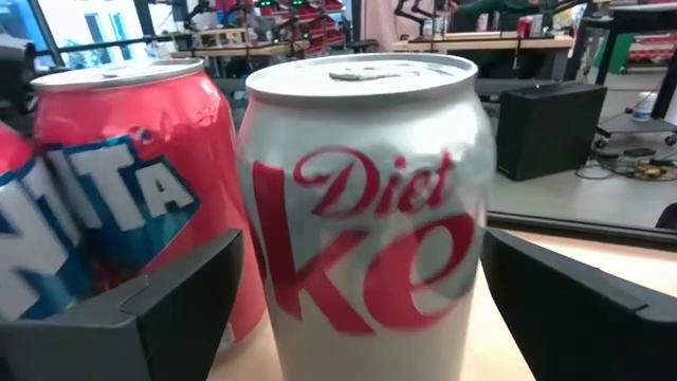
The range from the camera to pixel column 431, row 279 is 0.085 m.
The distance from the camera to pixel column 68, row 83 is 0.103 m.
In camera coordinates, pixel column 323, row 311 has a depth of 0.088 m.
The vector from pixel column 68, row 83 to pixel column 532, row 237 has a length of 0.490 m.
